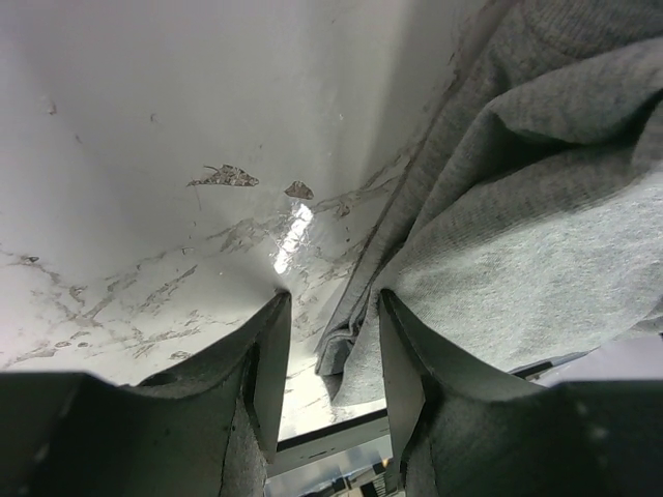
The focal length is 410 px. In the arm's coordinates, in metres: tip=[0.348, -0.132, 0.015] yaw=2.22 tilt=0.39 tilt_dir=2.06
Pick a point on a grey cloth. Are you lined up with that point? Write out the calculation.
Grey cloth: at (514, 166)
Going straight down, the gripper lands at: (325, 283)
Offset right in the picture ≈ 0.044 m
Offset up in the picture ≈ 0.062 m
Picture right, in the arm's axes = (cos(yaw), sin(yaw)) = (cos(2.22), sin(2.22)) = (-0.605, 0.797)
Picture up, in the arm's axes = (-sin(yaw), cos(yaw)) = (-0.797, -0.605)
Move = offset right × picture right + offset up × picture up = 0.044 × (-0.605, 0.797) + 0.062 × (-0.797, -0.605) = (-0.076, -0.002) m
Goal = tip + move = (0.348, -0.132) + (-0.076, -0.002) = (0.272, -0.134) m
Length of the move = √((-0.076)² + (-0.002)²) = 0.076 m
Lined up (within 0.02 m)? 0.076 ≥ 0.02, so no
